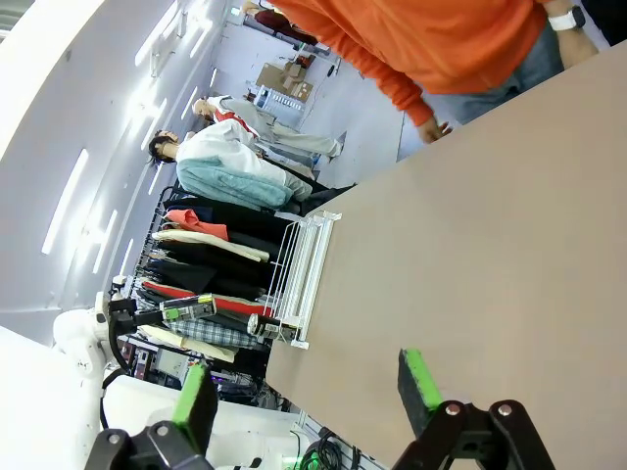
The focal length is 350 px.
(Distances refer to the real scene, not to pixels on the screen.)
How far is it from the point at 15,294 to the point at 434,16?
345.5 cm

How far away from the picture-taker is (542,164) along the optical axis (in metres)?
0.41

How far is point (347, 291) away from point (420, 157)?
36.0 cm

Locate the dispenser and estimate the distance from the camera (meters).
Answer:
[299, 273], 1.167 meters

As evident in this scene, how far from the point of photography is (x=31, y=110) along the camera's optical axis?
193.1 centimetres

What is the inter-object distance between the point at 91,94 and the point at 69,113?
333 mm

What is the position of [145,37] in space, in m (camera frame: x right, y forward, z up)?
(-1.853, 3.134, 2.245)

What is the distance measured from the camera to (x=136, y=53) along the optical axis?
3110 millimetres

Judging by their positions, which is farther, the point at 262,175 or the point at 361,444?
the point at 262,175

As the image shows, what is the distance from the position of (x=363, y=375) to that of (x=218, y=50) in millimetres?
5957

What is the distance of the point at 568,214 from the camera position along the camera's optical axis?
1.146 feet

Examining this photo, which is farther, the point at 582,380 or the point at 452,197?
the point at 452,197

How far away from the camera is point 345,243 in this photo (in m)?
0.96

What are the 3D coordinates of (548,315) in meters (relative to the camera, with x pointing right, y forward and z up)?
(0.270, 0.342, -0.085)

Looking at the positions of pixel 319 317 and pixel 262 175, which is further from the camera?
pixel 262 175

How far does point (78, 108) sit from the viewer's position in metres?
2.54

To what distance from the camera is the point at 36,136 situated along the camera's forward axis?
6.898 feet

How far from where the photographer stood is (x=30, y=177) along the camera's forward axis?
7.212 ft
